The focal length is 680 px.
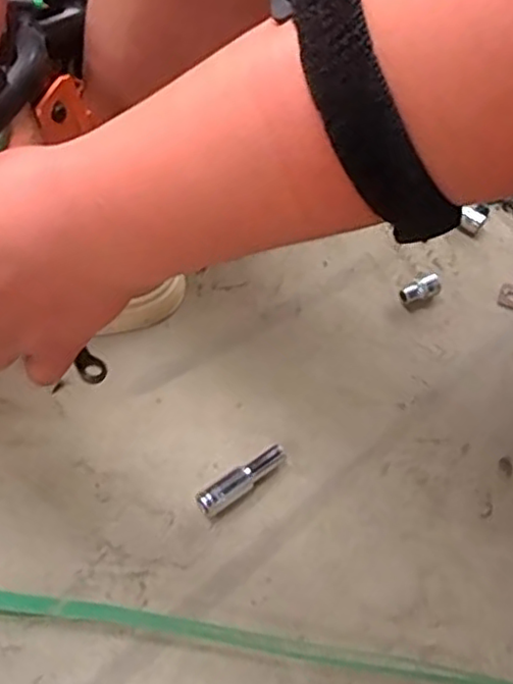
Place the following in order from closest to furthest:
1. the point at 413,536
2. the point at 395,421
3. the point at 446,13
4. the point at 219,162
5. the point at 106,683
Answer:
the point at 446,13, the point at 219,162, the point at 106,683, the point at 413,536, the point at 395,421

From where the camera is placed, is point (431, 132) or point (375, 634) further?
point (375, 634)

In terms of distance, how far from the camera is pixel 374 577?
0.52 m

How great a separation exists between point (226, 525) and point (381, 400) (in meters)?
0.18

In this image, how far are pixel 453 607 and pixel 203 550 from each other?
0.19 metres

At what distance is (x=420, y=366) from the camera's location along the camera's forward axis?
2.062 feet

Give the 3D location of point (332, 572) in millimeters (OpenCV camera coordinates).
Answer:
(58, 173, 522)

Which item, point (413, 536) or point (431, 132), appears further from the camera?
point (413, 536)

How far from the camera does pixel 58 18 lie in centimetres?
45.5

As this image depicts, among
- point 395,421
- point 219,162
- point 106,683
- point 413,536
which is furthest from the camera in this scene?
point 395,421

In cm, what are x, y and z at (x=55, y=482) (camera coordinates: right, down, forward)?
(-16.1, 11.3, 55.2)

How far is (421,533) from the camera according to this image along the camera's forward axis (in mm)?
539

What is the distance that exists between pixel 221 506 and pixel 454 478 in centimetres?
19.2

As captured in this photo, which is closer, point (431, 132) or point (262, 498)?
point (431, 132)

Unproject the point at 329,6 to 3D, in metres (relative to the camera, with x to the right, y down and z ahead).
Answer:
(0.019, -0.089, 0.178)

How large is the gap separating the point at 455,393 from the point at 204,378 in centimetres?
22.5

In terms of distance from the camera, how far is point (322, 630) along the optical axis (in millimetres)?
496

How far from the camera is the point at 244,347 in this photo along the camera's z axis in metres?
0.64

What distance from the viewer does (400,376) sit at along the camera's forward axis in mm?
624

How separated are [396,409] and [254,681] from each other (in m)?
0.25

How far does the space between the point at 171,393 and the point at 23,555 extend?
6.85 inches

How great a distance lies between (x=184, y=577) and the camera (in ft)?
1.68

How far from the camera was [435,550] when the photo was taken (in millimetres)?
532
